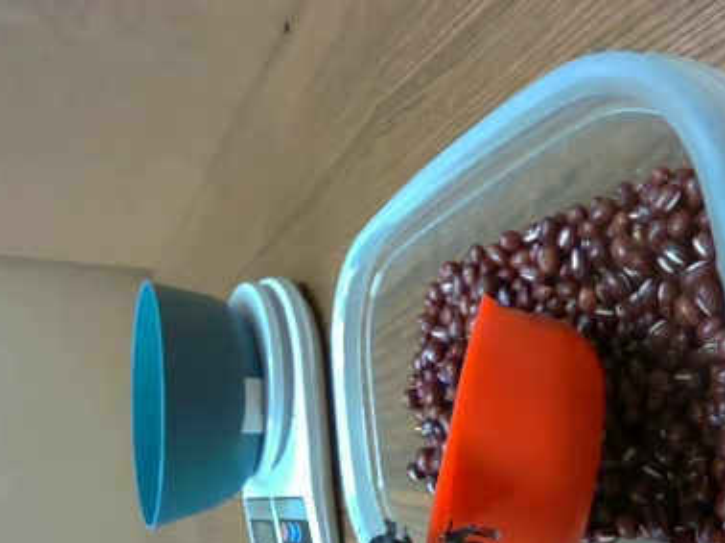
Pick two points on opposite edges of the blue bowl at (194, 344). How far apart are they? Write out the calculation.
Physical size ~ 13.9 cm
Edges: (197, 294), (197, 511)
Size in pixels = 511 - 294 = 217 px
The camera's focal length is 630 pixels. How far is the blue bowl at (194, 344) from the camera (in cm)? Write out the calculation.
Depth = focal length * physical size / size in pixels = 630 * 13.9 / 217 = 40.4 cm
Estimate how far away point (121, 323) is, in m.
1.156
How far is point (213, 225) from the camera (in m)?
0.718
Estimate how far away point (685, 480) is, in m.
0.145
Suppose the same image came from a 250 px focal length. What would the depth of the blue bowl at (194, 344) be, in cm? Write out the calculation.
Depth = focal length * physical size / size in pixels = 250 * 13.9 / 217 = 16.0 cm
